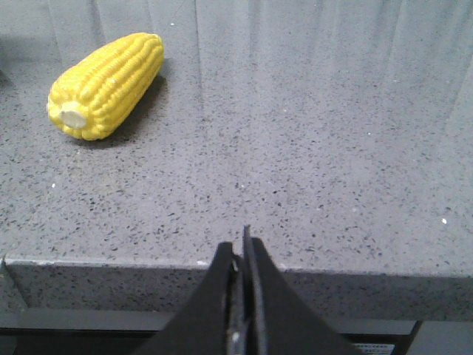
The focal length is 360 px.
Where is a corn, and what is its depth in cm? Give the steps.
Position in the image: (94, 95)
Opposite edges: (85, 58), (133, 107)
Size in the image = √((133 - 85)² + (107 - 58)²) = 69 px
Real size ≈ 5.1 cm
Distance = focal length · real size / size in the image = 360 · 5.1 / 69 = 26.6 cm
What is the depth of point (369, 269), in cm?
17.2
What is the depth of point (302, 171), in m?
0.235
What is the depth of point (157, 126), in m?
0.284
